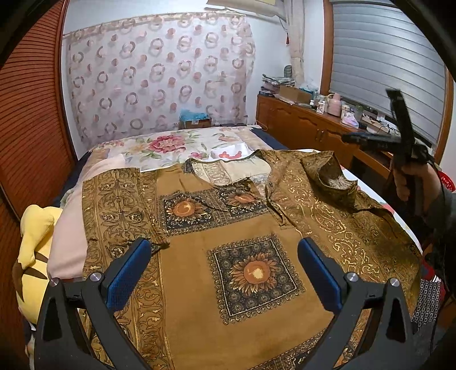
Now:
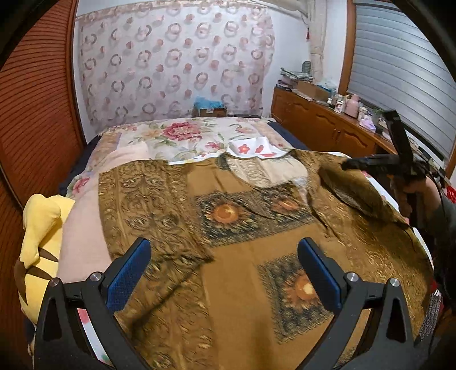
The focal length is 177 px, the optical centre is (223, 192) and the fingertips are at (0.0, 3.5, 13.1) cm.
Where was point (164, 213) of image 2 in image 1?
[132, 210]
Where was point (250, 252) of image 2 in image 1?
[202, 239]
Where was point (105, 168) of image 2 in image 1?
[88, 177]
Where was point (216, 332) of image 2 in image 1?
[165, 307]
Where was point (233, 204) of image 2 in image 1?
[191, 201]
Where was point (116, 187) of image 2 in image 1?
[95, 191]
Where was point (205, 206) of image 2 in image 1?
[167, 203]
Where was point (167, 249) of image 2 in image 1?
[131, 237]
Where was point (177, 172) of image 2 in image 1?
[148, 177]
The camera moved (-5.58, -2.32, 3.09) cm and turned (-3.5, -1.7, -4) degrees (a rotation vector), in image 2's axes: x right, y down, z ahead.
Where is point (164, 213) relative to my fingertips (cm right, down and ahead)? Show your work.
Same point in image 1: (132, 210)
Lens distortion: too large to triangulate
Depth by eye ≈ 21.3 cm
Right of the camera ≈ -7.4 cm
Down from the camera ≈ 2.7 cm
Offset = (right, down, depth) − fingertips = (-7.4, 2.7, 21.3) − (0.0, 3.5, 13.1) = (-7.4, -0.8, 8.2) cm
Between the fingers? no
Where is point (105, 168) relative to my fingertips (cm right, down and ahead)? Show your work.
Same point in image 1: (88, 177)
Lens distortion: too large to triangulate
Depth by eye ≈ 24.6 cm
Right of the camera ≈ -19.6 cm
Down from the camera ≈ -3.9 cm
Offset = (right, down, depth) − fingertips = (-19.6, -3.9, 24.6) − (0.0, 3.5, 13.1) = (-19.6, -7.4, 11.5) cm
Between the fingers? no
